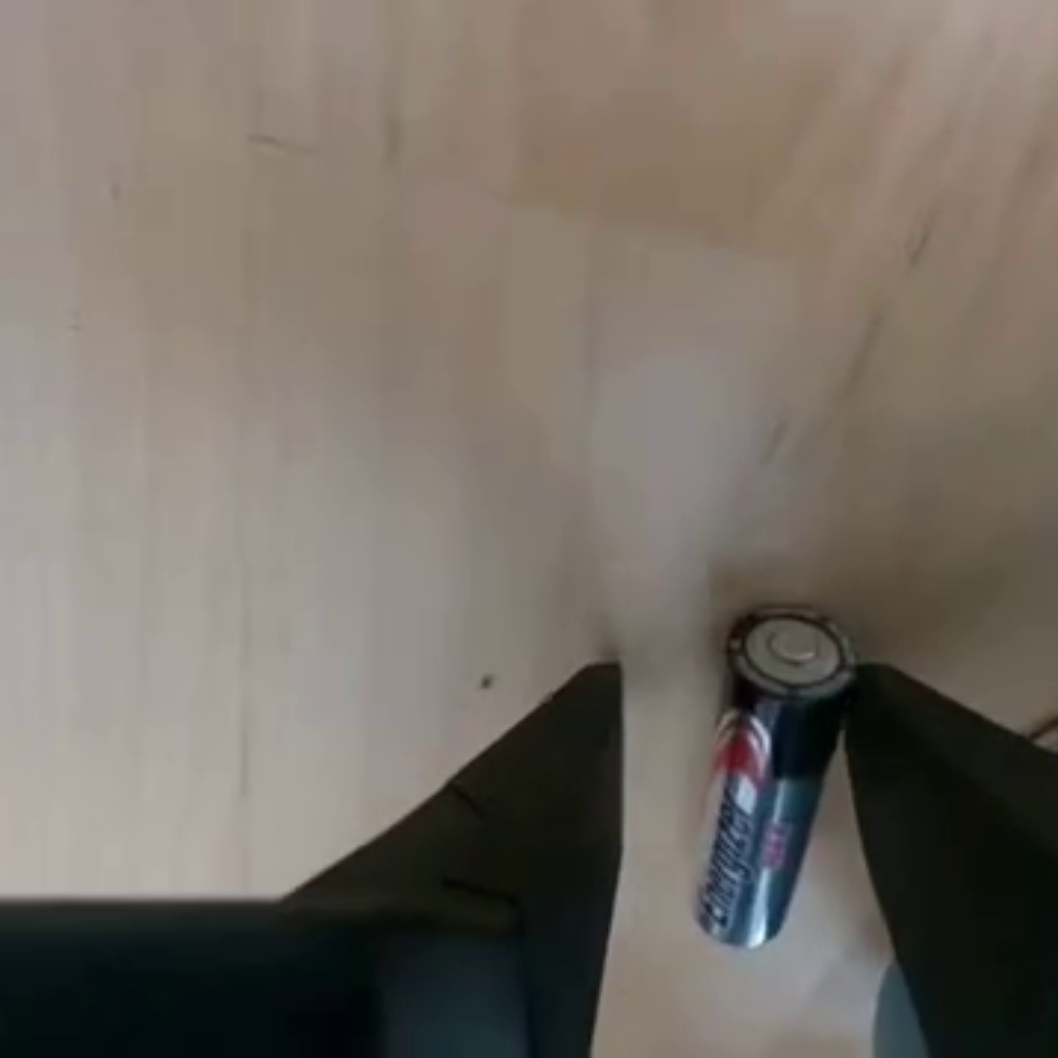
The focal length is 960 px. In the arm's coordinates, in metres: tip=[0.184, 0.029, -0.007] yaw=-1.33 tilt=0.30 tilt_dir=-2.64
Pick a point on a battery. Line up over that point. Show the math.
Battery: pixel (769, 778)
Spot straight below the gripper: (745, 695)
Error right in the picture ≈ 0.002 m
Error up in the picture ≈ -0.008 m
Picture right, in the arm's axes = (cos(yaw), sin(yaw)) = (cos(-1.33), sin(-1.33)) = (0.238, -0.971)
Picture up, in the arm's axes = (-sin(yaw), cos(yaw)) = (0.971, 0.238)
Move = error right · picture right + error up · picture up = 0.002 · (0.238, -0.971) + (-0.008) · (0.971, 0.238) = (-0.007, -0.004) m
Target = tip + move = (0.184, 0.029) + (-0.007, -0.004) = (0.177, 0.025) m
Length of the move = √((-0.007)² + (-0.004)²) = 0.008 m
Already lined up (within 0.02 m)? 0.008 < 0.02, so yes
